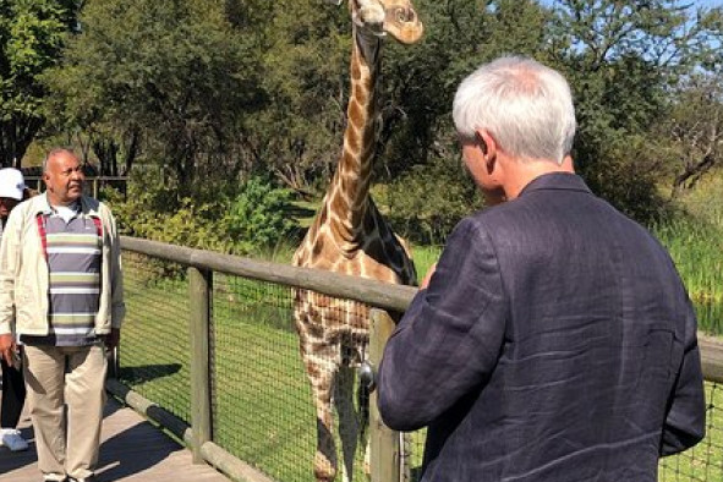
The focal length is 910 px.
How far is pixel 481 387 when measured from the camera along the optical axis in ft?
5.93

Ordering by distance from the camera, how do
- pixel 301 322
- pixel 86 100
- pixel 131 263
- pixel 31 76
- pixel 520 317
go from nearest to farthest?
pixel 520 317 → pixel 301 322 → pixel 131 263 → pixel 86 100 → pixel 31 76

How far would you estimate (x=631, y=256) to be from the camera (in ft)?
6.12

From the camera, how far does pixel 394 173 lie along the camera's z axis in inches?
976

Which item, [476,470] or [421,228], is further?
[421,228]

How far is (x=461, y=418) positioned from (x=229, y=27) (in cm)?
2173

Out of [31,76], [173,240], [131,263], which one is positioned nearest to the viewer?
[131,263]

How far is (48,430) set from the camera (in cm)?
469

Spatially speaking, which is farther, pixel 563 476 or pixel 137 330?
pixel 137 330

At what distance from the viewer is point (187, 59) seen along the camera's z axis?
18.4 m

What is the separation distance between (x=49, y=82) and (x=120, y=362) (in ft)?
60.8

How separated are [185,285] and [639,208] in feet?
42.1

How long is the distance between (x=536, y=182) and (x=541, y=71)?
24cm

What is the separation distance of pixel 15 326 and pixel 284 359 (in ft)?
17.4

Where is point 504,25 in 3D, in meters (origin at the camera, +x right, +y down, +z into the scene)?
(3.39, -5.16, 21.95)

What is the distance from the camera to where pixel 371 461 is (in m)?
3.53

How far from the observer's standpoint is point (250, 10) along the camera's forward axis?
81.1 feet

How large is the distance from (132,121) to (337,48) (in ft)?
21.5

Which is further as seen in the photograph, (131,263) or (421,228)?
(421,228)

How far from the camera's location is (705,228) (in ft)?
55.5

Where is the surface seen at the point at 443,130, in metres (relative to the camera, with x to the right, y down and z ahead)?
(2.06, -2.83, 23.36)

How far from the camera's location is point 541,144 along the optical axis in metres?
1.89

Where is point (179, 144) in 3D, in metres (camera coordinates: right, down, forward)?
(-4.04, -2.13, 19.80)
